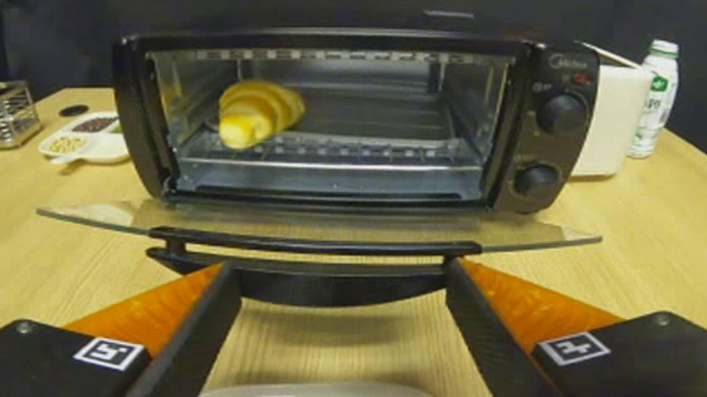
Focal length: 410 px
<question>The point at (486,371) vs the food at (258,112): is the first one nearer the camera?</question>
<answer>Yes.</answer>
<question>Work out whether the point at (152,152) or the oven at (357,121) is the more distant one. Reply in plain English.</question>
<answer>It would be the oven at (357,121).</answer>
<question>depth of the point at (591,225)
A rough figure will do. Reply in plain English.</question>
<answer>I'd say 35 cm.</answer>
<question>From where this photo was taken, how far away is the point at (322,116)? A rough figure will do. Reply in plain English.</question>
<answer>About 40 cm from the camera.</answer>
<question>depth of the point at (102,103)
A rough figure will do. Reply in plain English.</question>
<answer>The depth is 63 cm.</answer>
<question>Need depth of the point at (565,119) from the camera. A rough figure will do. Reply in plain English.</question>
<answer>Around 26 cm.</answer>
<question>Is the camera more than 10 cm away from the point at (379,347)?</question>
<answer>Yes.</answer>
